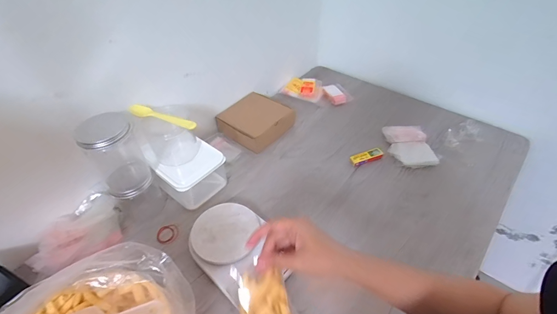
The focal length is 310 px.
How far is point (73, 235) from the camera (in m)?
0.59
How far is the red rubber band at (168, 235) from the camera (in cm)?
65.2
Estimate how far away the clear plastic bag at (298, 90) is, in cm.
100.4
